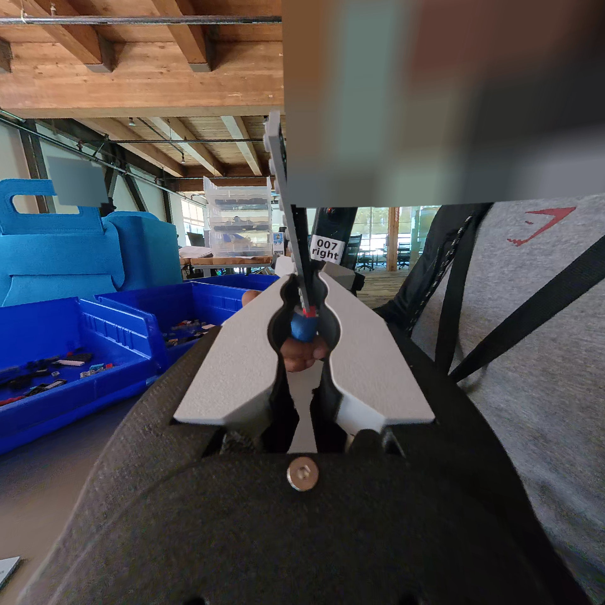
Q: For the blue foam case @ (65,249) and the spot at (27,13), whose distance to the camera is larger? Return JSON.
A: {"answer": "spot at (27,13)"}
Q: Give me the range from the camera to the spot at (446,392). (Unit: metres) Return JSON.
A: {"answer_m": 0.070}
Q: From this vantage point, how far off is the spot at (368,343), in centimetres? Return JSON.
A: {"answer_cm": 8.6}
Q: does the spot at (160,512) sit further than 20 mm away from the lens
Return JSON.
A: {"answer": true}
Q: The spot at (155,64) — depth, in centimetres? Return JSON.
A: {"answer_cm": 312.4}
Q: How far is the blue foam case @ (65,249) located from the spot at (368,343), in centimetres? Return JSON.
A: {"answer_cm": 68.6}
